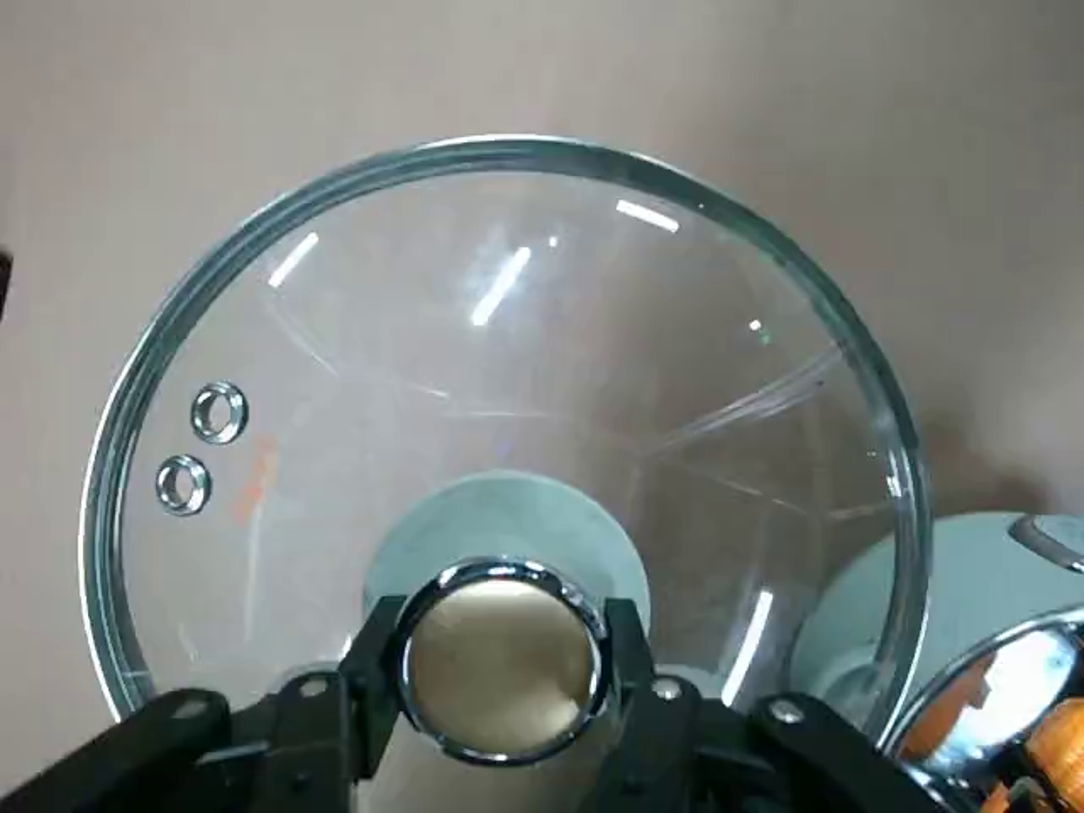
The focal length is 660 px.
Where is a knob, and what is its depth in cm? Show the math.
Pixel: (500, 659)
Endpoints: (503, 559), (503, 763)
Span in pixels = 763 - 559 = 204 px
Physical span ~ 3.7 cm
Depth = focal length * physical span / span in pixels = 660 * 3.7 / 204 = 12.0 cm
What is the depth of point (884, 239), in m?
0.413
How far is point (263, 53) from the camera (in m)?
0.404
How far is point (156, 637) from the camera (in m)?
0.188
